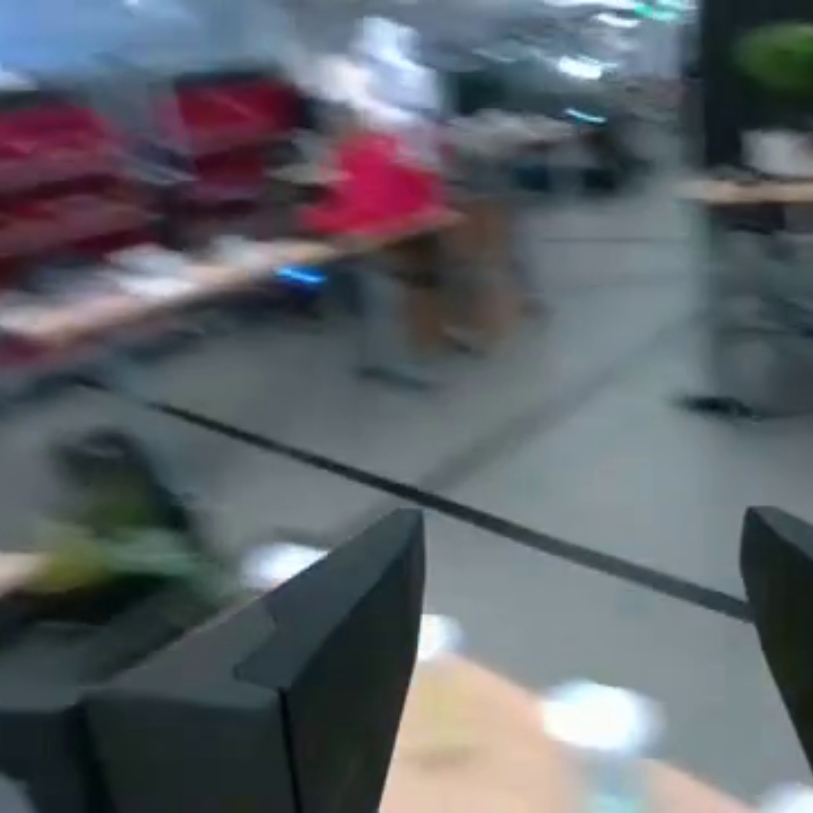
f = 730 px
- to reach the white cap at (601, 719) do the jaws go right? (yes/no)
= Yes
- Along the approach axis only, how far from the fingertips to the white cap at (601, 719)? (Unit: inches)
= 3.4
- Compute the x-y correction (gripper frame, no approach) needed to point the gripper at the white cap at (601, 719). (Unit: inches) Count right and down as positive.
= 0.7, 4.6
